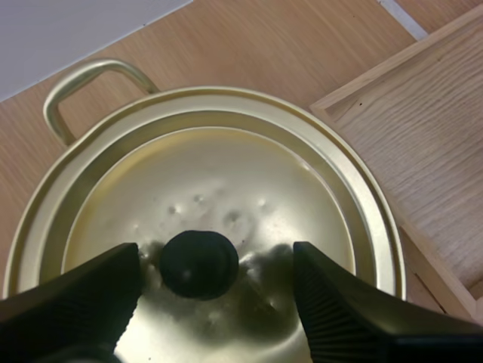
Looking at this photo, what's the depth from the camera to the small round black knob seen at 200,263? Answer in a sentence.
In camera coordinates, the small round black knob seen at 200,263 has a depth of 10cm.
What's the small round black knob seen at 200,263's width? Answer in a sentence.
The estimated width of the small round black knob seen at 200,263 is 3cm.
